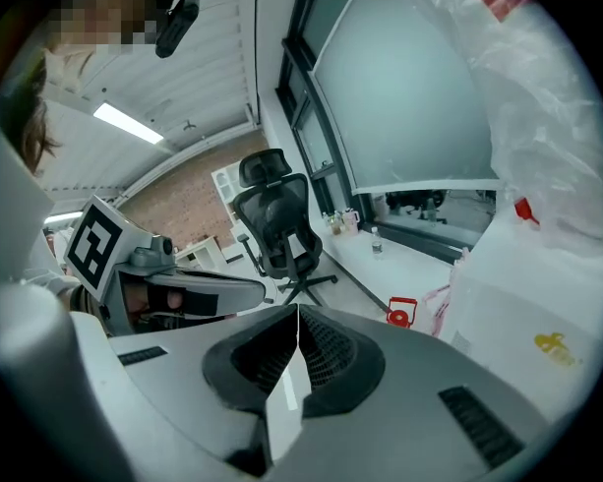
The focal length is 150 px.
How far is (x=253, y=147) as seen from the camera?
8.764ft

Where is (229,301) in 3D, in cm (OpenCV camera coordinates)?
(-6.4, 5.5, 12.0)

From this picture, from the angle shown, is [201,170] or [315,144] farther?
[201,170]

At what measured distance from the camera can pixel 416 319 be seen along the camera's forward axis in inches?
17.13

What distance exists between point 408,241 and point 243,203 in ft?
3.54

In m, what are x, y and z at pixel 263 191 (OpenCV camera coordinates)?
(-0.221, -0.285, 0.807)

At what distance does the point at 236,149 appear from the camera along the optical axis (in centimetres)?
260.9

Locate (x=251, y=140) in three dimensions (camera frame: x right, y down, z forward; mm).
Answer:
(-1050, -2101, 2622)

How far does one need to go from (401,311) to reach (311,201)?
2.02 m

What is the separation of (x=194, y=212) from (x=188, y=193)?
449 millimetres

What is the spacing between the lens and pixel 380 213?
1284 mm

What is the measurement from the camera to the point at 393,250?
36.37 inches

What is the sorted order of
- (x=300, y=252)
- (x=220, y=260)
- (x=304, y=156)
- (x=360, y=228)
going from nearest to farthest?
(x=300, y=252) < (x=360, y=228) < (x=304, y=156) < (x=220, y=260)

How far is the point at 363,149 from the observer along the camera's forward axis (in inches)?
37.63

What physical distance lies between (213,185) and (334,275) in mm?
2933

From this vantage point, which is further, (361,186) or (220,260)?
(220,260)

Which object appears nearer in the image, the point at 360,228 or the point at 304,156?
the point at 360,228

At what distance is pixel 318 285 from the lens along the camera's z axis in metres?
1.49

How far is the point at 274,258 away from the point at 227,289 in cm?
90.9

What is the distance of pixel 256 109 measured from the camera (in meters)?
2.09

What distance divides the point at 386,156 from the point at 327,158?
0.85 metres

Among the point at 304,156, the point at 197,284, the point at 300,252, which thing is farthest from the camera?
the point at 304,156

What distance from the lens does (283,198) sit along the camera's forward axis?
2.894 ft
